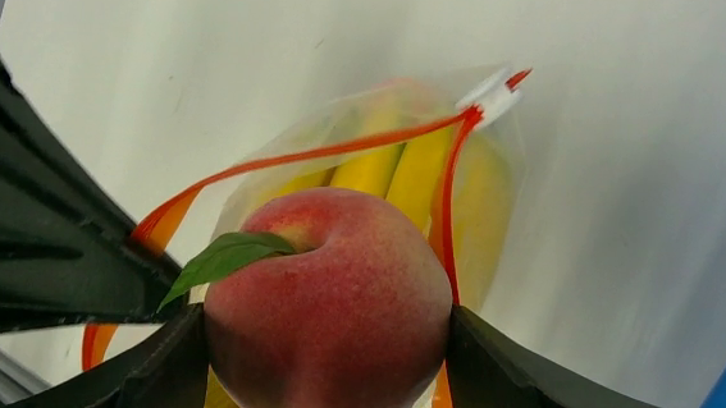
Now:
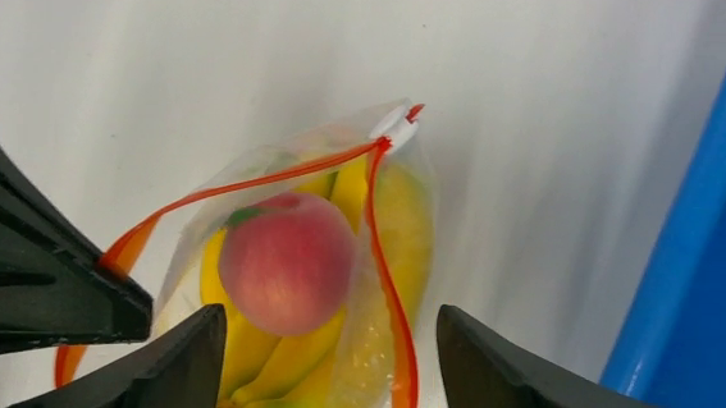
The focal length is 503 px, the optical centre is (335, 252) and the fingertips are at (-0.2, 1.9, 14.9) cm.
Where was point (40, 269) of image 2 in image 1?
[65, 242]
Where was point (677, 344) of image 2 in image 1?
out of view
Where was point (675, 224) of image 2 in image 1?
out of view
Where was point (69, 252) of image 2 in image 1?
[97, 225]
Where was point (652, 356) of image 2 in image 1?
out of view
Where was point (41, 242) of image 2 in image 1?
[66, 212]
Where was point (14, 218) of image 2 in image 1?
[35, 184]
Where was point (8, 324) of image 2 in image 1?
[33, 298]
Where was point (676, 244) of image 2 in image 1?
out of view
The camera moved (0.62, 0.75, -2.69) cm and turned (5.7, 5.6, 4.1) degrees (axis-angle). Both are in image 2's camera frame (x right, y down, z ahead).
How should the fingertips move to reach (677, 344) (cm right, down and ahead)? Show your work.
Same point in image 1: out of view, so can't triangulate
Depth by eye ≈ 30.8 cm
Right of the camera ≈ 21.3 cm
Down from the camera ≈ 5.7 cm
From the fingertips = (right, down, depth) - fingertips = (21.3, 5.7, 30.8) - (-0.2, 1.9, 14.9) = (21.5, 3.8, 15.9) cm
Would closing now pinch that exact spot? no
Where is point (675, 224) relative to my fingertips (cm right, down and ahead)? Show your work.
Same point in image 1: out of view, so can't triangulate
Depth by eye ≈ 21.8 cm
Right of the camera ≈ 14.9 cm
Down from the camera ≈ -1.2 cm
From the fingertips = (right, down, depth) - fingertips = (14.9, -1.2, 21.8) - (-0.2, 1.9, 14.9) = (15.1, -3.1, 6.9) cm
Would closing now pinch that exact spot? no
